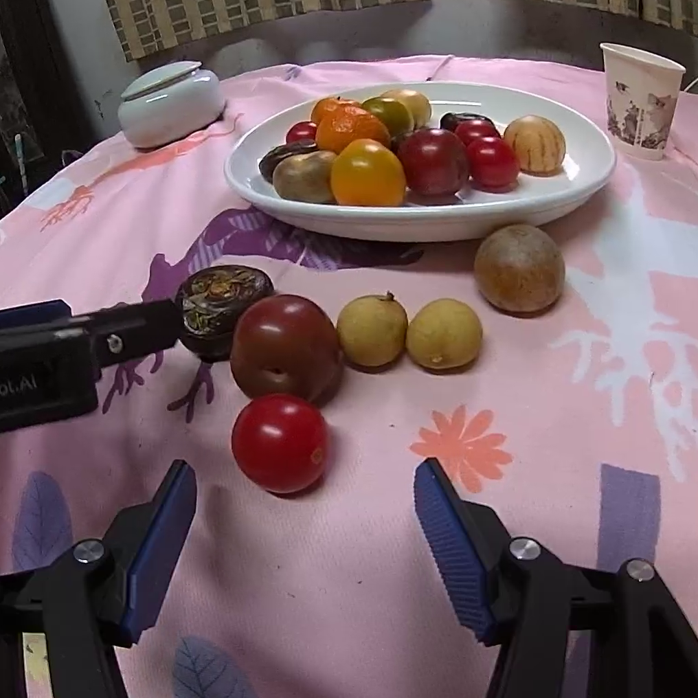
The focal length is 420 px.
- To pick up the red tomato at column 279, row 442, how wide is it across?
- Around 0.030 meters across.
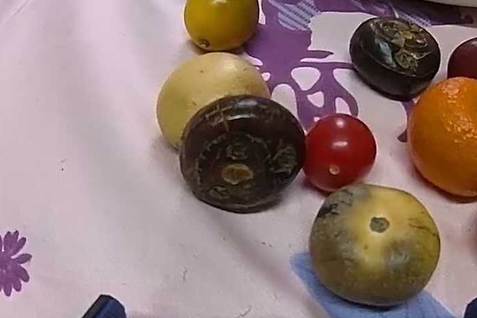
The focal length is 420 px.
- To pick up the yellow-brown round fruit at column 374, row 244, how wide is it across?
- Around 0.040 meters across.
